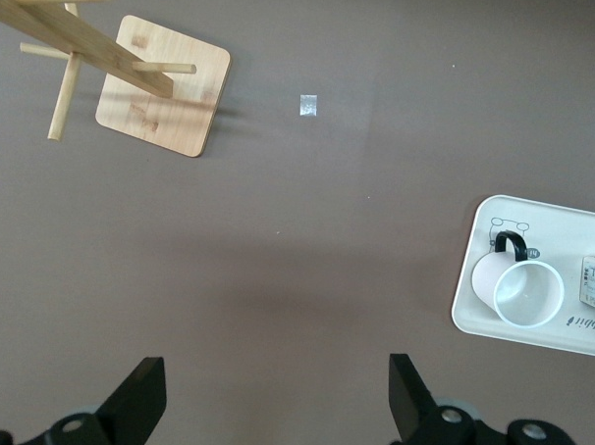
<question>What forward advance puts the fingertips level with the wooden peg at column 186, row 69? Roughly is fine.</question>
<answer>roughly 10 inches</answer>
<question>The wooden peg at column 186, row 69, left of the hand or right of it?</question>
<answer>left</answer>
<question>Looking at the wrist feed, should the fingers be moved up or down to point at the wooden peg at column 186, row 69?</question>
<answer>up</answer>
